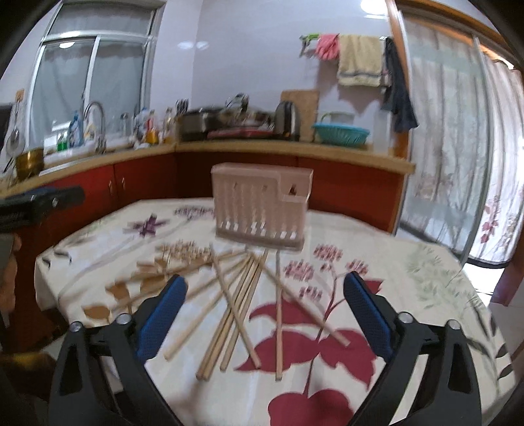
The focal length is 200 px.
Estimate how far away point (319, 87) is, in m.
1.000
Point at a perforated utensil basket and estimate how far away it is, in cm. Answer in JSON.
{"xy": [261, 203], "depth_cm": 35.2}
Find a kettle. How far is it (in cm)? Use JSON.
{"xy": [286, 114], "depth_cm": 90.0}
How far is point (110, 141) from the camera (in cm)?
104.1
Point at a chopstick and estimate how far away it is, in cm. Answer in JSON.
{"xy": [259, 262], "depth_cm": 34.6}
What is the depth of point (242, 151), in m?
0.768
